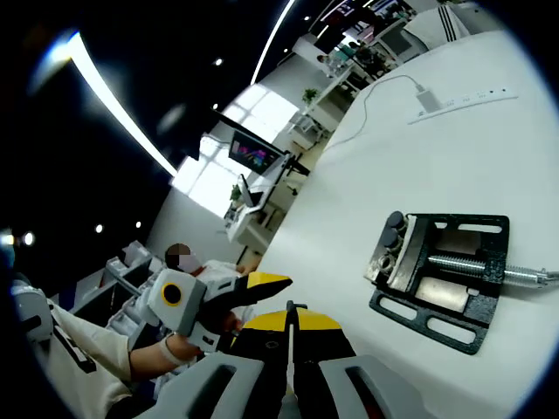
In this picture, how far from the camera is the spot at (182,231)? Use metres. 3.946 m
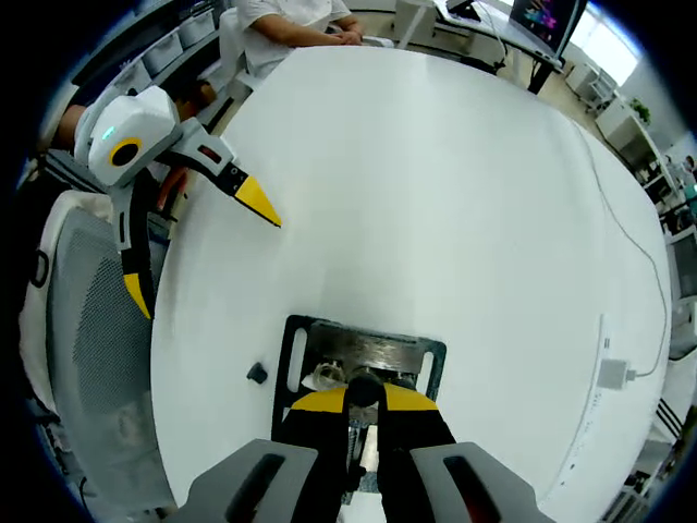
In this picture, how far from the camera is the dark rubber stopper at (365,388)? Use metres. 0.107 m
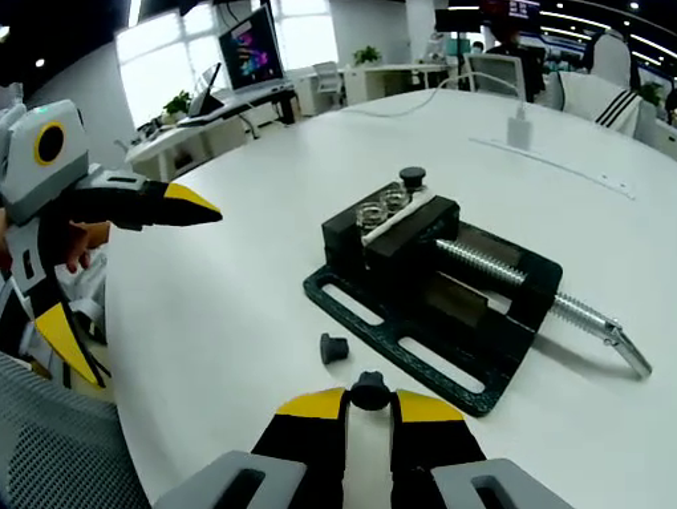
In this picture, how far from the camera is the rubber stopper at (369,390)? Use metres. 0.112 m
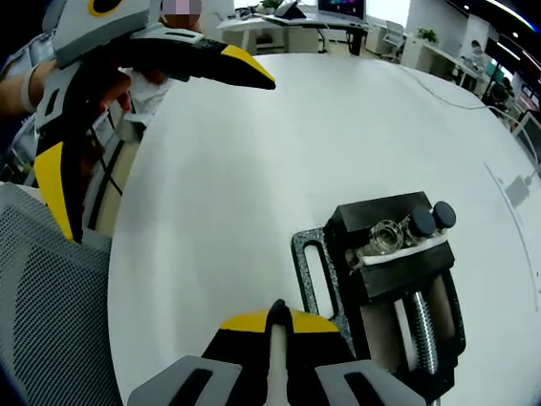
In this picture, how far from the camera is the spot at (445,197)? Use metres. 0.169 m
